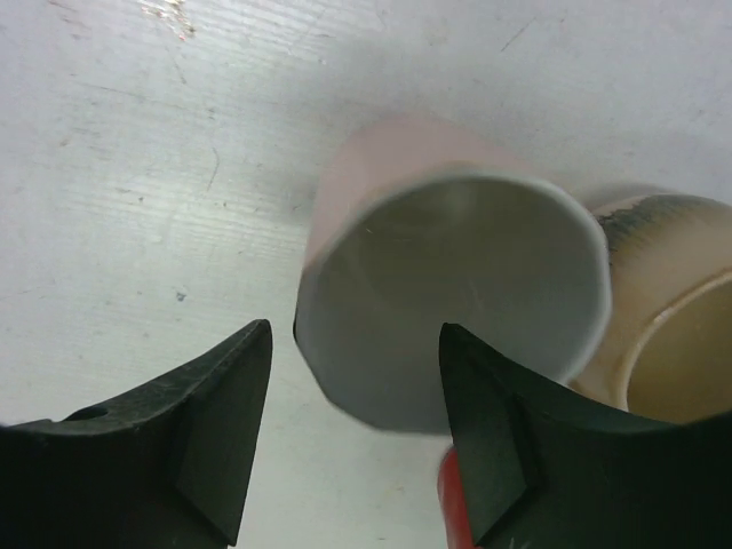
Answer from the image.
Q: Would the gripper have to move left or right to meet the beige cup at pixel (675, 287)?
1: right
2: left
A: 1
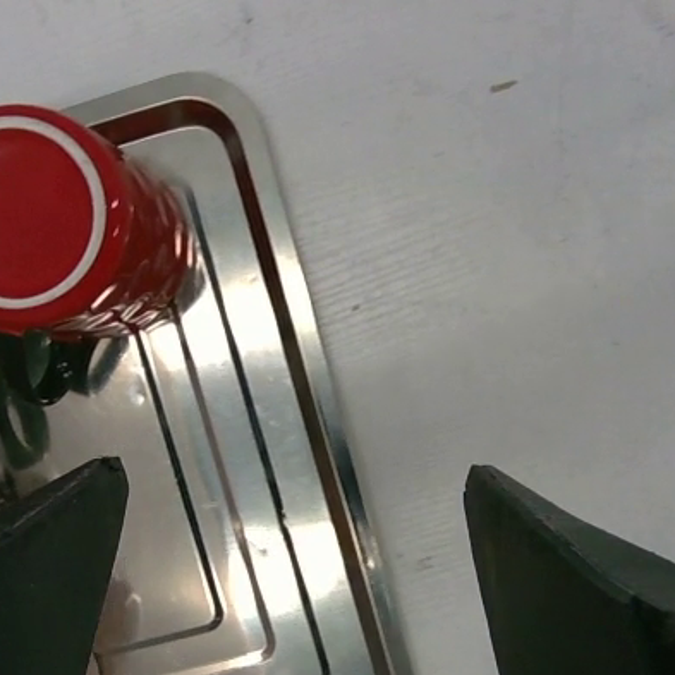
Q: Would the gripper have to move left or right to meet the red mug?
1: right
2: left
A: 2
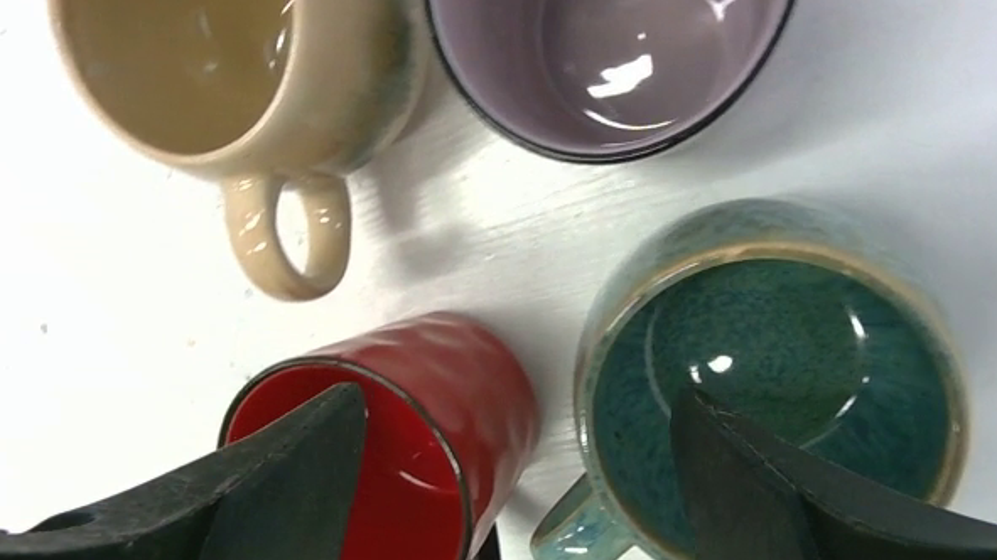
Q: Would the gripper have to move left or right to meet the beige mug at pixel (206, 22)?
1: left
2: right
A: 1
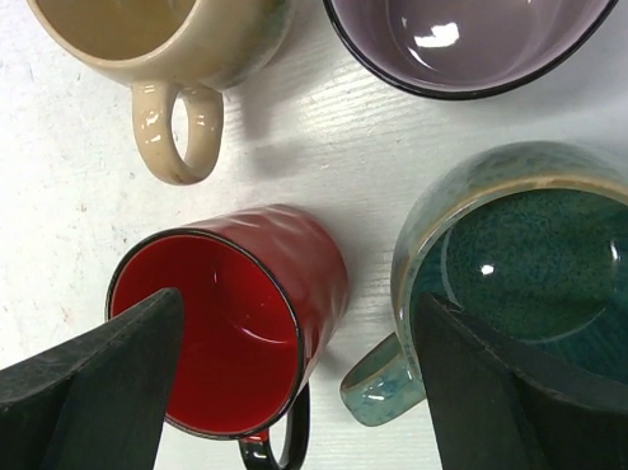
Q: Would the gripper have to move left or right to meet the teal mug at pixel (565, 277)?
1: left
2: right
A: 2
